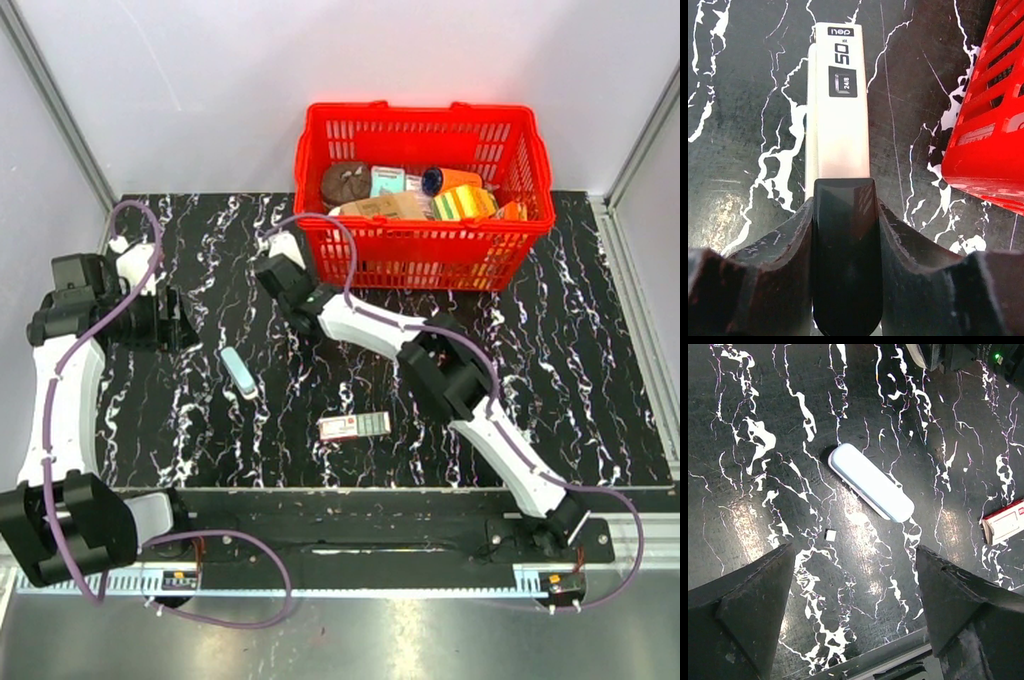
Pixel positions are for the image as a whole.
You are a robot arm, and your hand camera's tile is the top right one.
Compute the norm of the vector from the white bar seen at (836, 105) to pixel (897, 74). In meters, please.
0.070 meters
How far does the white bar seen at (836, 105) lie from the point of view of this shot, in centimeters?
12.3 centimeters
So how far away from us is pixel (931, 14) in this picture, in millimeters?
182 millimeters
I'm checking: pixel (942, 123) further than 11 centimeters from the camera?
Yes
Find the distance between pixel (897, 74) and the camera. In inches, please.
6.9 inches
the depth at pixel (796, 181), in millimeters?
161 millimeters
